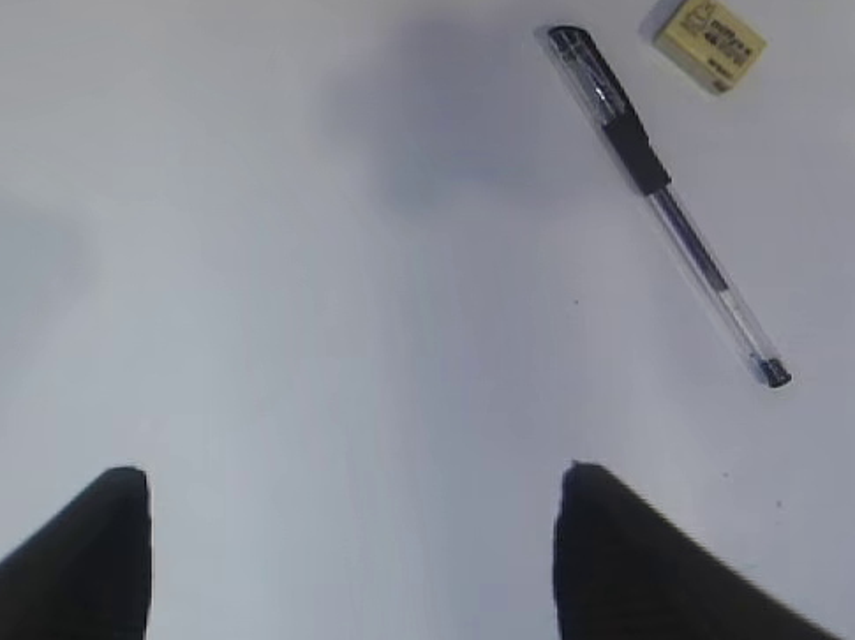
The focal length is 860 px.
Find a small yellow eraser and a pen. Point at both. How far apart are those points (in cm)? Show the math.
Small yellow eraser: at (704, 37), depth ≈ 30.6 cm
Pen: at (582, 64), depth ≈ 30.8 cm
Difference in the image plane ≈ 4.3 cm
Depth difference = 30.8 − 30.6 = 0.2 cm
Distance = √(difference in the image plane² + depth difference²) = √(4.3² + 0.2²) = 4.3 cm
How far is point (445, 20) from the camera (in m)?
0.31
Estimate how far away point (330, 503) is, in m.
0.30
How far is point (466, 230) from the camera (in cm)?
30.9
